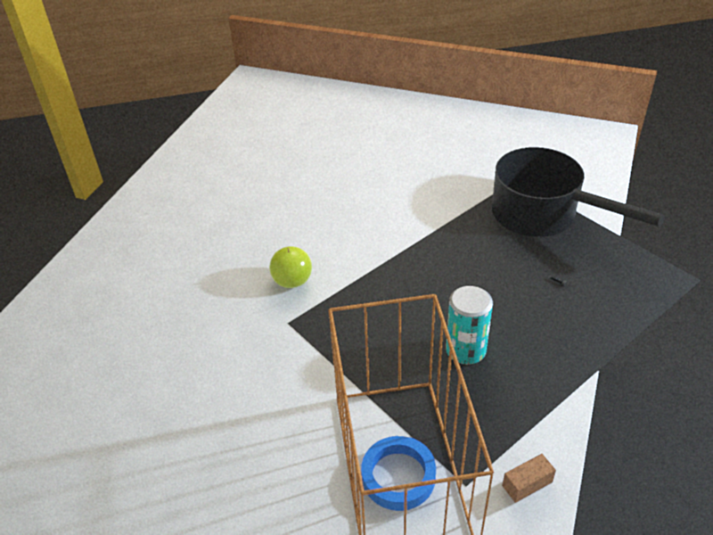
How far is it from the spot at pixel (116, 325) over to the pot seen at (548, 182)? [feet] No need to be exact. I get 3 ft.
Who is nearer to the camera, the box seen at (528, 477) or the spot at pixel (629, 227)? Should be the box seen at (528, 477).
Give me the depth of the pot seen at (548, 182). [feet] No need to be exact. Maybe 5 ft.
How long would a straight line from the spot at pixel (313, 142) to the spot at pixel (267, 329) be? [feet] No need to be exact. I get 2 ft.
Tell me the distance from the camera to the can seen at (469, 324). [feet] No need to be exact. Roughly 4 ft.
how far away is the spot at pixel (636, 366) from the camera in this shot
[feet] No need to be exact. Roughly 7 ft.
Determine whether the spot at pixel (116, 325) is positioned at a distance of less than 7 ft from the camera. (Y/N) Y.
